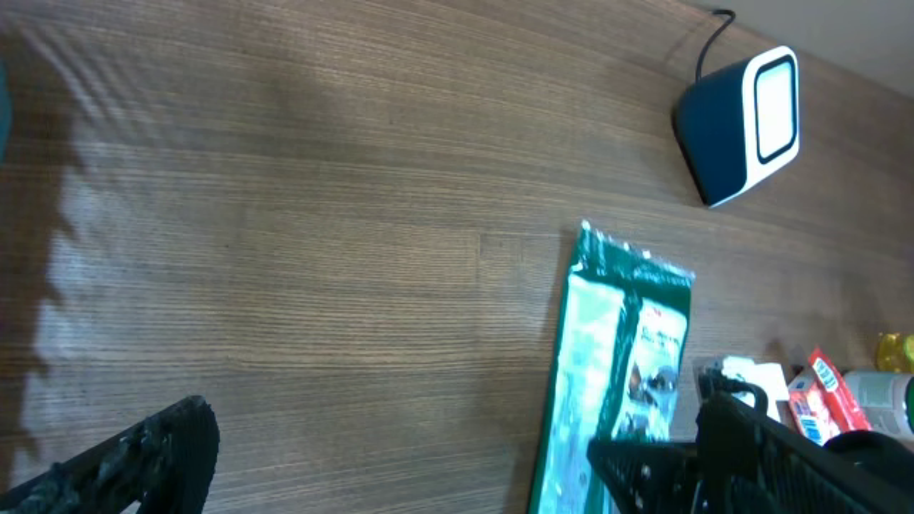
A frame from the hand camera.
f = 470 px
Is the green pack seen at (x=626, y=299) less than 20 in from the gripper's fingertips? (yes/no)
Yes.

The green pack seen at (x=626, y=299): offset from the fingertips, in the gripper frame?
Right by 5.6 in, then down by 5.2 in, then forward by 10.5 in.

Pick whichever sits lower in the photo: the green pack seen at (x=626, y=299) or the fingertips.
The fingertips.

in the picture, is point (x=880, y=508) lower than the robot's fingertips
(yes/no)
Yes.

